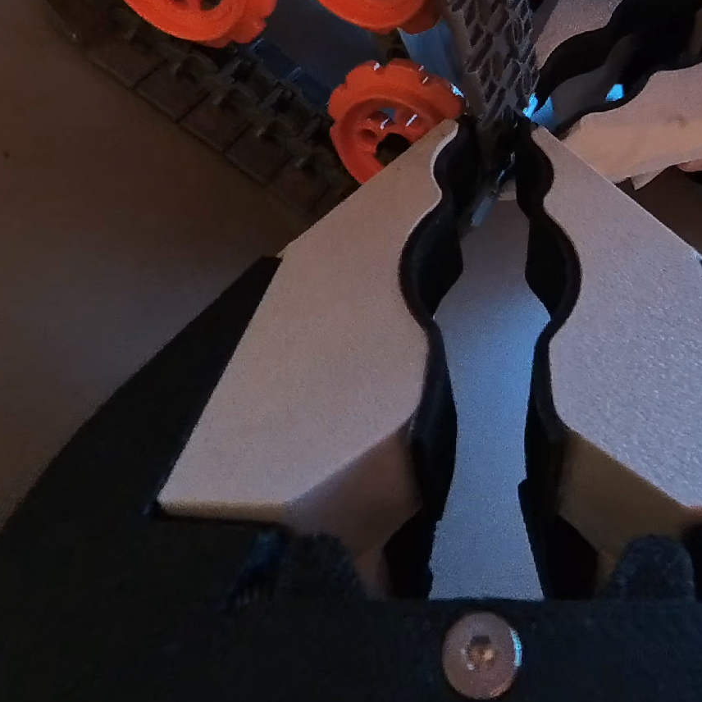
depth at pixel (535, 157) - 112 millimetres
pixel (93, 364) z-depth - 140 millimetres
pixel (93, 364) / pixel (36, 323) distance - 12 millimetres
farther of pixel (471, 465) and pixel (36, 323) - pixel (471, 465)
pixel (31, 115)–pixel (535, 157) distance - 105 millimetres
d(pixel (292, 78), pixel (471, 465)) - 107 millimetres
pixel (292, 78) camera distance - 169 millimetres
